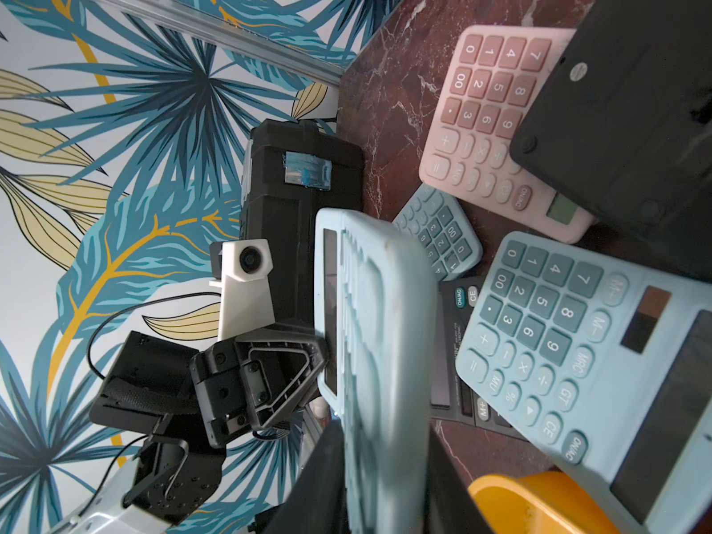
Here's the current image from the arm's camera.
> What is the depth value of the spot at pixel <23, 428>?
54.4 cm, roughly.
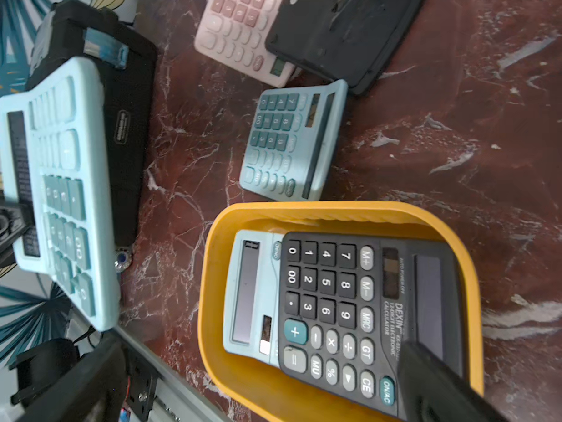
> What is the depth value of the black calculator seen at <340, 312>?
26.1 cm, roughly.
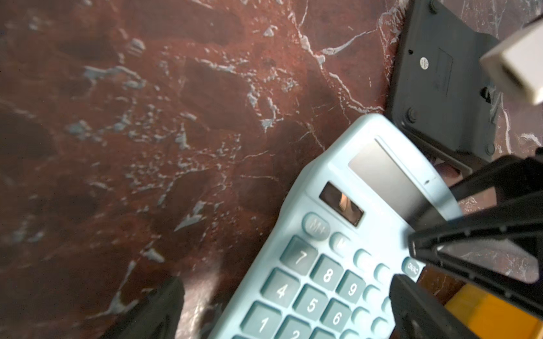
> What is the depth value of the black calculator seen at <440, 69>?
16.9 cm, roughly.
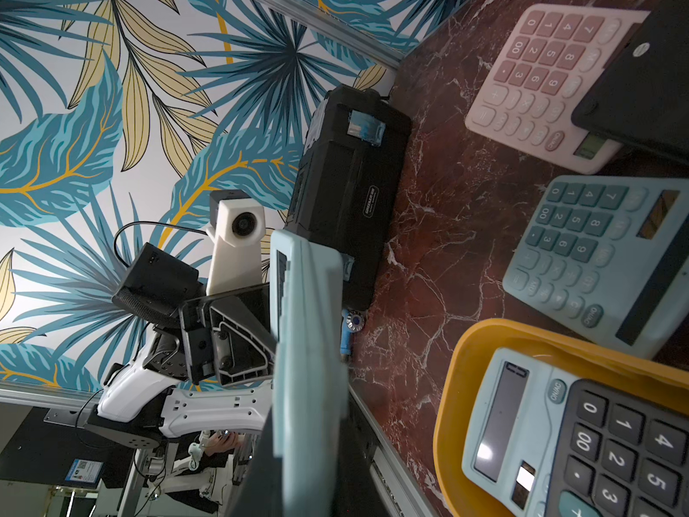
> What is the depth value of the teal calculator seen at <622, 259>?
24.1 cm, roughly.
